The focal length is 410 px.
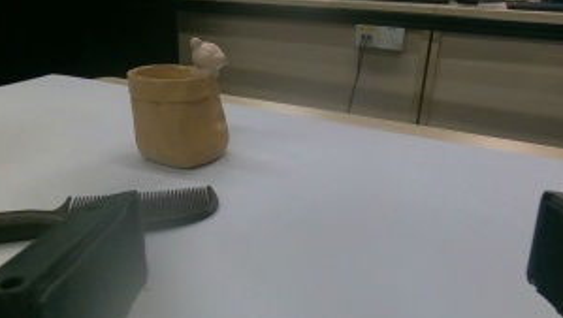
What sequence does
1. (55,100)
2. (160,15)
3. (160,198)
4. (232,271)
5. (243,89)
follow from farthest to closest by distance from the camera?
(243,89), (160,15), (55,100), (160,198), (232,271)

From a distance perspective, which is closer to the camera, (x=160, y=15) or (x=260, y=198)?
(x=260, y=198)

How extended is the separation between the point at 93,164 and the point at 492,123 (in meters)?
1.38

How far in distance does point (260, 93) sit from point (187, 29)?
0.41 m

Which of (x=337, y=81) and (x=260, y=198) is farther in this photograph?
(x=337, y=81)

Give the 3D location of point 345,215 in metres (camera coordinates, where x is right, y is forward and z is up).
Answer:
(0.047, 0.293, -0.041)

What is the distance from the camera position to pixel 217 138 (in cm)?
36.7

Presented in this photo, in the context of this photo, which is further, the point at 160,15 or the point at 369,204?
the point at 160,15

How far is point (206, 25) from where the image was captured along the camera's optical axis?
1720 millimetres

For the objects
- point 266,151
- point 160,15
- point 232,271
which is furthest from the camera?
point 160,15

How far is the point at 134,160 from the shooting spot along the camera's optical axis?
0.38m

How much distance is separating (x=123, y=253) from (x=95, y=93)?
556mm

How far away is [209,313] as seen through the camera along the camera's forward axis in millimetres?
208

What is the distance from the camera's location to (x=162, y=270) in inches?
9.41

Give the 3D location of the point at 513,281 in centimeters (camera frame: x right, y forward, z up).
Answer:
(13.4, 22.6, -7.0)

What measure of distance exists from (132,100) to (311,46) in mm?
1284

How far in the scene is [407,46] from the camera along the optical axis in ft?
4.67

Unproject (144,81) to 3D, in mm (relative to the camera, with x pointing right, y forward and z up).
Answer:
(-111, 340, 62)

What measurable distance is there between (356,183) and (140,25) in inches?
45.99

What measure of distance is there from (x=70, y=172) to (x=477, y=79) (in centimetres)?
135.6

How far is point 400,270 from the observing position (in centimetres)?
23.6

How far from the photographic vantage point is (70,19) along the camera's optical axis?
111.2 cm

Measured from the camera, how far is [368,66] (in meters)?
1.51
